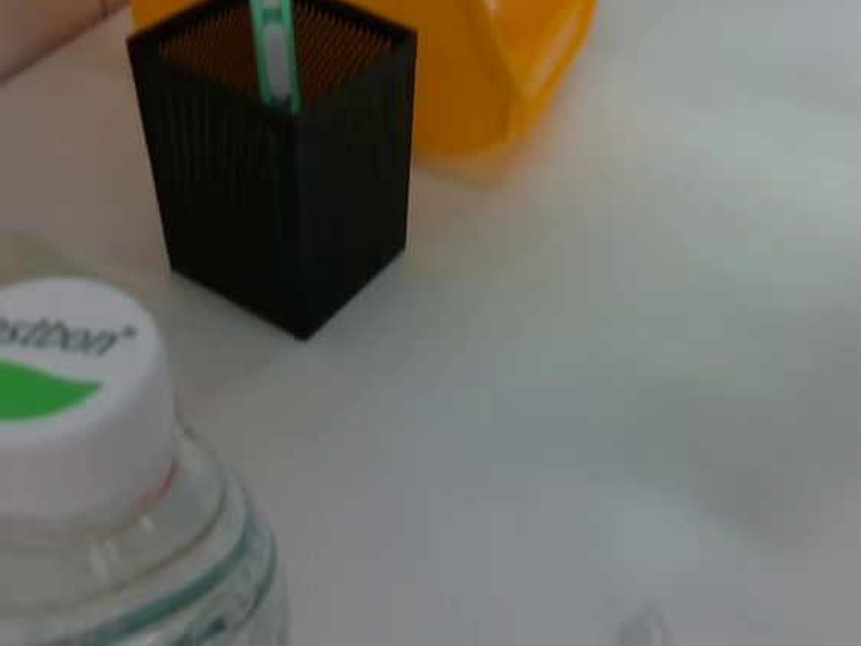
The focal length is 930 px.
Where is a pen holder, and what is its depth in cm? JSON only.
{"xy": [284, 172], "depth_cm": 30.9}
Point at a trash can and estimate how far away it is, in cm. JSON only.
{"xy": [400, 3], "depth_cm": 40.0}
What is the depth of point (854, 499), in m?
0.335
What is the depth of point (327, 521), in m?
0.308
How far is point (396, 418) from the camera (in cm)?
34.2
